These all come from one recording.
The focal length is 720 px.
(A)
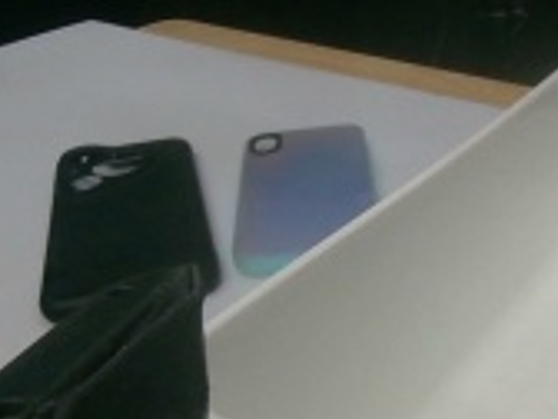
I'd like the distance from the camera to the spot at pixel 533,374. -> Estimated at 10.4 inches.
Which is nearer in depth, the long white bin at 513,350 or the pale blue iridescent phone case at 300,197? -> the long white bin
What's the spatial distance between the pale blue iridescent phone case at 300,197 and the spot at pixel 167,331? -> Best guess: 12.6 inches.
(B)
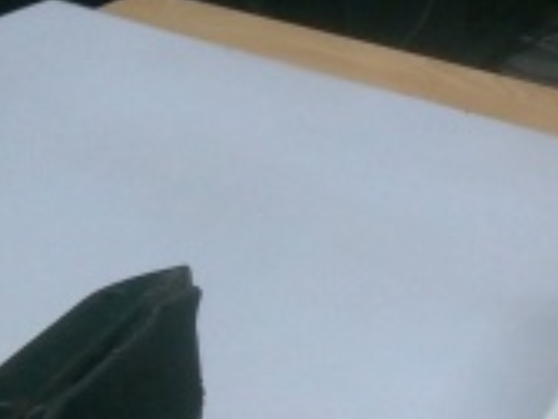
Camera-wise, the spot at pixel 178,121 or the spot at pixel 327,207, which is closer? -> Pretty sure it's the spot at pixel 327,207.
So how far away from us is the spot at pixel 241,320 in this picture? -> It's about 12.6 inches away.
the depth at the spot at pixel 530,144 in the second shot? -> Looks like 16.0 inches.
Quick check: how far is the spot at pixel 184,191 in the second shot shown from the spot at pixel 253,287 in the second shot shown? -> ~3.7 inches
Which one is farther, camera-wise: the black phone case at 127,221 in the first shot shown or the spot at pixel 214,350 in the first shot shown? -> The black phone case at 127,221 in the first shot shown, it's more distant.
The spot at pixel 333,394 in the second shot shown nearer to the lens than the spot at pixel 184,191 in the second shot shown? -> yes
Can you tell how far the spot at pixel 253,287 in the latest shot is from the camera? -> Roughly 13.2 inches.
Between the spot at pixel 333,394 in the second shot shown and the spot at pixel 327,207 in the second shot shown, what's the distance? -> Close to 4.9 inches.
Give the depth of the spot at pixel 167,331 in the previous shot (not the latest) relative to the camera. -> I'd estimate 3.3 inches.
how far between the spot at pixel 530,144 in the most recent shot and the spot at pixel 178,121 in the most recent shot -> It comes to 8.5 inches.
